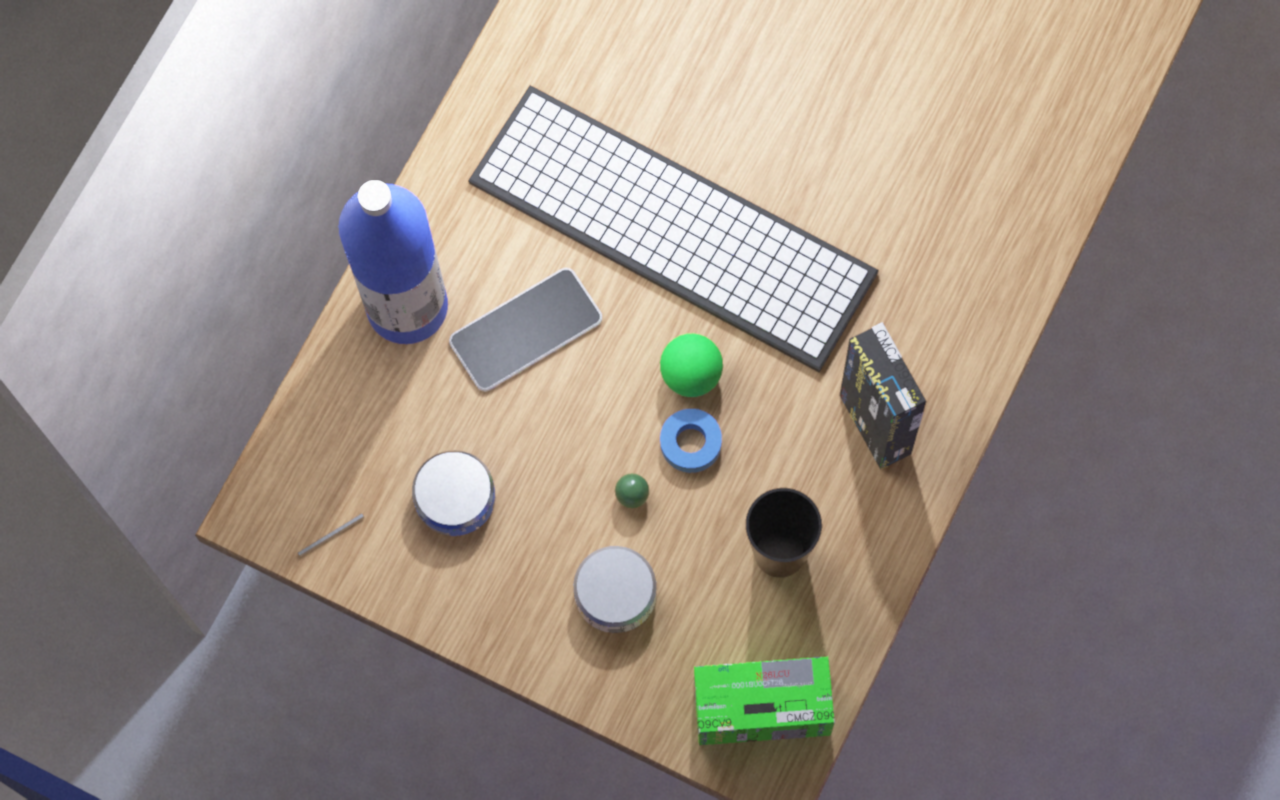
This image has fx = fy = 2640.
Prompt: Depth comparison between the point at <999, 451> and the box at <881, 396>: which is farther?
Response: I'd go with the point at <999, 451>.

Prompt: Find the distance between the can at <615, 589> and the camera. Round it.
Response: Maybe 269 cm.

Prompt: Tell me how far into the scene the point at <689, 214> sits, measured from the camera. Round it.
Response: Approximately 283 cm.

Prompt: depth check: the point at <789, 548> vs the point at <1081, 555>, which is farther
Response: The point at <1081, 555> is the farther one.

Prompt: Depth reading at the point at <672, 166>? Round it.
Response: It's roughly 285 cm from the lens.

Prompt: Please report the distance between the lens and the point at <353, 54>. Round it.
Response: Somewhere near 292 cm.

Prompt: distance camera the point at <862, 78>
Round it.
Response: About 289 cm from the camera.

